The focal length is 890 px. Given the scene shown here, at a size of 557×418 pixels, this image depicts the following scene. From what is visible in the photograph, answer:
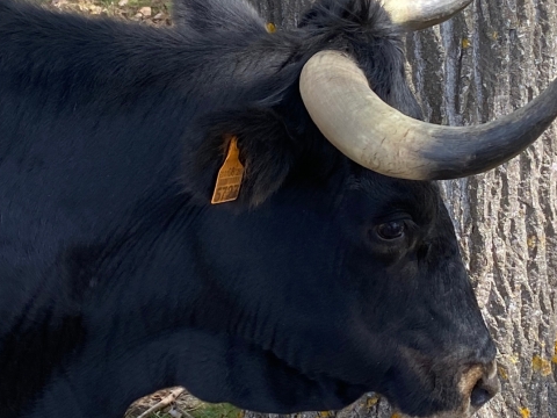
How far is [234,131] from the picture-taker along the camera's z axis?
6.67 feet

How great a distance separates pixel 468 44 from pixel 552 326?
3.62ft

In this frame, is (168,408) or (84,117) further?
(168,408)

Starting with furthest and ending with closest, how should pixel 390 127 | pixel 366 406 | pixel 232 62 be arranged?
pixel 366 406 > pixel 232 62 > pixel 390 127

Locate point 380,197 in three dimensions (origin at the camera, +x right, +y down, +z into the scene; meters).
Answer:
(0.26, -0.03, 2.24)

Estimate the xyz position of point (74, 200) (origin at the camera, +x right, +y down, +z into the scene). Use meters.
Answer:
(-0.54, -0.02, 2.38)

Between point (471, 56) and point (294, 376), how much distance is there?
1.21m

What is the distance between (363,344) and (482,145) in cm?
78

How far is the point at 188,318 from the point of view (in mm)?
2487

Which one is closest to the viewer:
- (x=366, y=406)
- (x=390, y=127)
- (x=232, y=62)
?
(x=390, y=127)

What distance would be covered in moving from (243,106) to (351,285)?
57 centimetres

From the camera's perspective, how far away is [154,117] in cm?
236

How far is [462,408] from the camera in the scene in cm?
256

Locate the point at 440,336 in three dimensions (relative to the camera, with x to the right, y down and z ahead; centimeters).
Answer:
(45, 35, 245)

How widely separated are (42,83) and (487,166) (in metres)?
1.23

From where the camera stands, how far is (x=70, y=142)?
94.0 inches

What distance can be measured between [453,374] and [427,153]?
2.77 feet

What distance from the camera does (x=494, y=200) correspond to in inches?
121

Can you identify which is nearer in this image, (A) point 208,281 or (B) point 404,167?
(B) point 404,167

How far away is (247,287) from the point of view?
2.39 metres

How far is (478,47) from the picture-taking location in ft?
9.58

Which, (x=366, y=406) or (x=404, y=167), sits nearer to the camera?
(x=404, y=167)

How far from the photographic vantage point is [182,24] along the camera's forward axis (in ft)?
8.86
